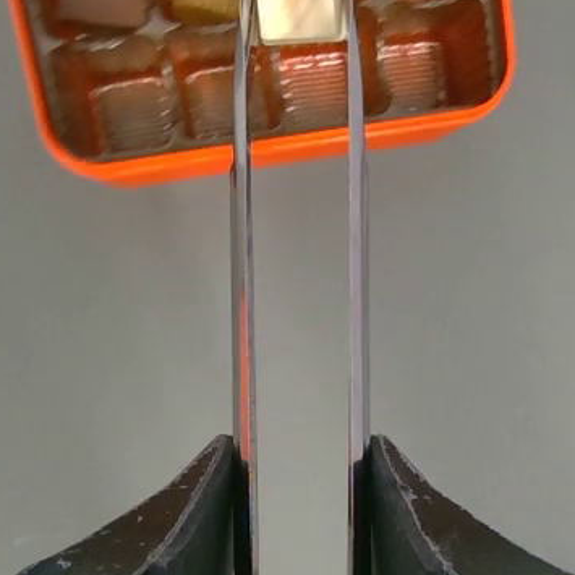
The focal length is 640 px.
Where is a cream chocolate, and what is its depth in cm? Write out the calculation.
Position in the image: (300, 4)
Edge pixels: (258, 7), (343, 2)
Span in pixels = sqrt((343 - 258)^2 + (7 - 2)^2) = 85 px
True span ≈ 2.0 cm
Distance from the camera = focal length * true span / span in pixels = 640 * 2.0 / 85 = 15.1 cm
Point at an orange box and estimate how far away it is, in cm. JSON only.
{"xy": [287, 146], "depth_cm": 24.5}
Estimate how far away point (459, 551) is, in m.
0.082
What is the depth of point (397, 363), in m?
0.321
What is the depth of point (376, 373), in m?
0.321
